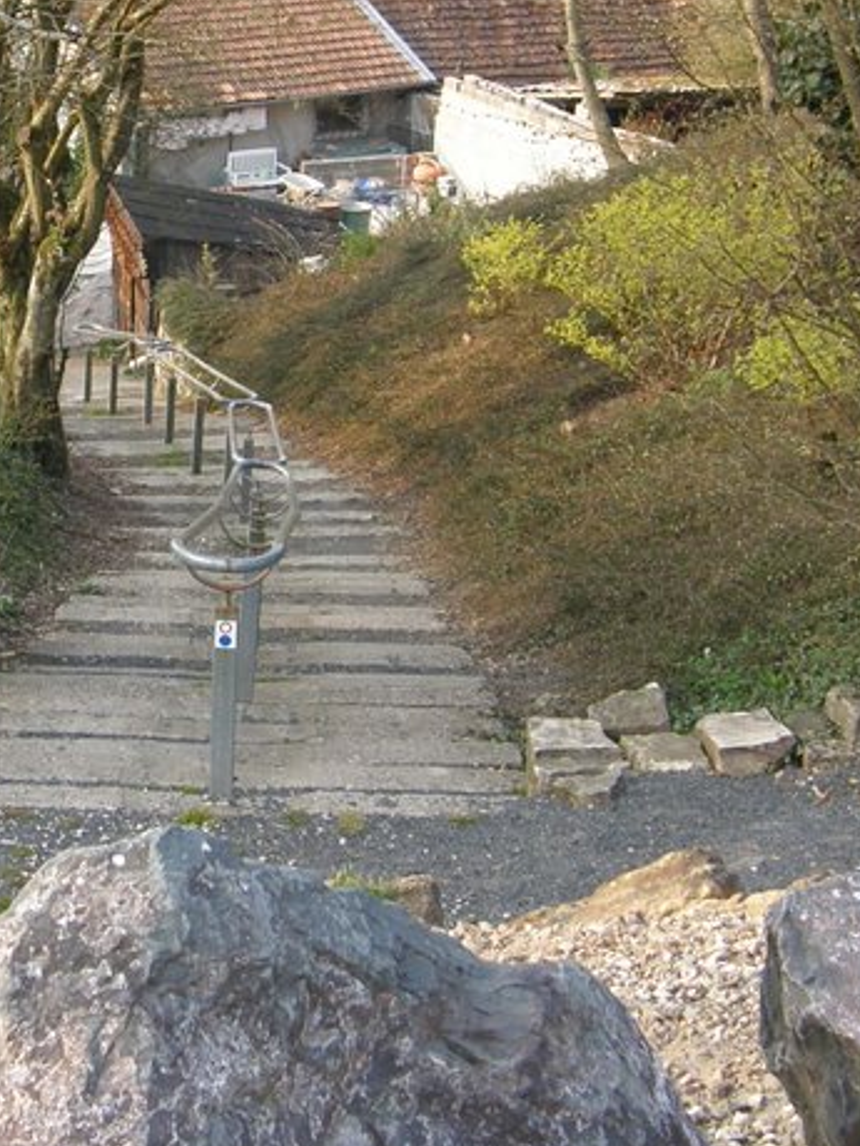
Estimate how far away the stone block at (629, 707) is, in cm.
918.0
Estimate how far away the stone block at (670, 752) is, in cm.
871.1
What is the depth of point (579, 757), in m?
8.66
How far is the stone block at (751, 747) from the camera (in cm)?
841.4
